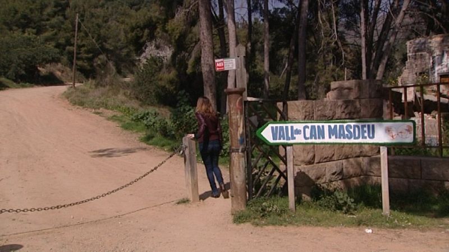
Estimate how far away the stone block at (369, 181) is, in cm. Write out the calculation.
Endpoints: (361, 180), (380, 180)
Actual span ≈ 34.3 cm
Apparent span = 380 − 361 = 19 px
Focal length ≈ 470 px
Distance from the camera = focal length × actual span ÷ apparent span = 470 × 34.3 ÷ 19 = 848.5 cm
